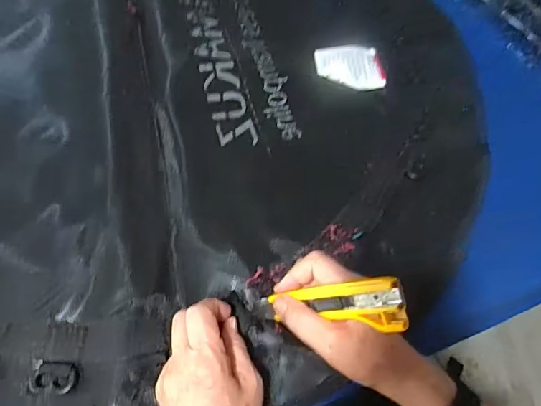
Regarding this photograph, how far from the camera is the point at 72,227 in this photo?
46.6 centimetres

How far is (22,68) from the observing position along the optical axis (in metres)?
0.60

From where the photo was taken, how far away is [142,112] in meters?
0.56

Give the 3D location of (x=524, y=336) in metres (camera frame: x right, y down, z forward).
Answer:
(0.620, 0.324, 1.066)

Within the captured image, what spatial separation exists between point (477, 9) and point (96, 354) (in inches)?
27.98

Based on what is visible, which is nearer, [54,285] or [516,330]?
[54,285]

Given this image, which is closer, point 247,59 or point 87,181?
point 87,181

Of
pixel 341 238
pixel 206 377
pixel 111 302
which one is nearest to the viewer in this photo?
pixel 206 377

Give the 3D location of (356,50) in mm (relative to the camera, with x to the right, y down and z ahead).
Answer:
(121, -215, 618)

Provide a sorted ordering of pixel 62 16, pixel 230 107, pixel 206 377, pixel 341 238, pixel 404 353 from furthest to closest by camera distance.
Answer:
pixel 62 16, pixel 230 107, pixel 341 238, pixel 404 353, pixel 206 377

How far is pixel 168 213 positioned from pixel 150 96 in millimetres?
184

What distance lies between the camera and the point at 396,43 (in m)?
0.64

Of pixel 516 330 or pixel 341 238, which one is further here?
pixel 516 330

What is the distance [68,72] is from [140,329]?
0.38 metres

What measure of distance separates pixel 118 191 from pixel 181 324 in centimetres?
19.5

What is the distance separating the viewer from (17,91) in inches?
22.67

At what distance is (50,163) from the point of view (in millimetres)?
515

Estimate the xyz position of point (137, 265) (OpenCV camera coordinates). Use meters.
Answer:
(-0.136, 0.064, 0.447)

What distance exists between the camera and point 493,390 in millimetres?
1070

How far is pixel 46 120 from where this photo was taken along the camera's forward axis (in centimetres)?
55.0

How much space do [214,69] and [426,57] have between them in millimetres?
291

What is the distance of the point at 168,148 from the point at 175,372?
0.27 m

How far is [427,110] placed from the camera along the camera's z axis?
565 mm
